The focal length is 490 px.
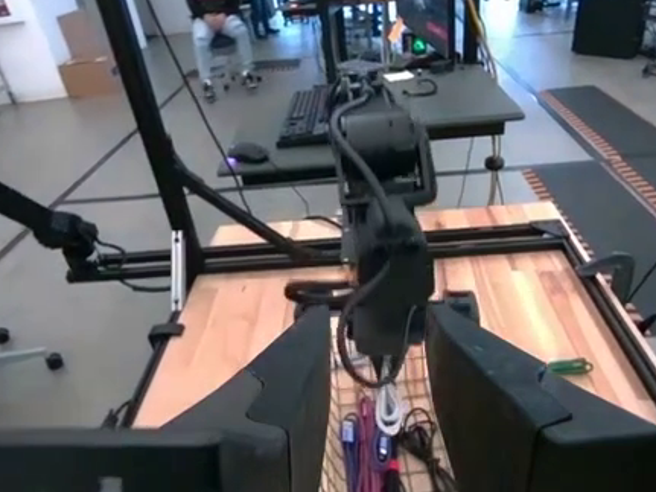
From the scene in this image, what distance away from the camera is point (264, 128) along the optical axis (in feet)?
4.697

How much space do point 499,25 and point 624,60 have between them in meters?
1.833

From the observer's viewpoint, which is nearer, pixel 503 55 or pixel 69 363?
pixel 69 363

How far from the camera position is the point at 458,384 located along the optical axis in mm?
86

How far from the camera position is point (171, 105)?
4.732m

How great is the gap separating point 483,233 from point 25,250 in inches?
107.70

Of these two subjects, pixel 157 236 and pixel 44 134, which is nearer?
pixel 157 236

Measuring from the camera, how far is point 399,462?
62.6 centimetres

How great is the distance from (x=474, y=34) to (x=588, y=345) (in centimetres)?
102.8

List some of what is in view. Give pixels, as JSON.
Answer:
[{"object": "seated person", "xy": [216, 9]}]

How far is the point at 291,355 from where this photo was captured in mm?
80

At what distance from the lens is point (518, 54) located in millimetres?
5218

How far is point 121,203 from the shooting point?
10.514 feet

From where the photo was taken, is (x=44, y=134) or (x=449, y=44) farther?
(x=44, y=134)

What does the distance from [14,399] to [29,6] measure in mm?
4574

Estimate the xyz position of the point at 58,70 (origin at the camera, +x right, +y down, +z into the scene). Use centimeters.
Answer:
(-284.2, -185.0, 523.4)

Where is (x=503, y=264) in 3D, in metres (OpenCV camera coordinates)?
(0.331, 0.034, 0.932)

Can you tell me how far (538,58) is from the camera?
505.5 cm
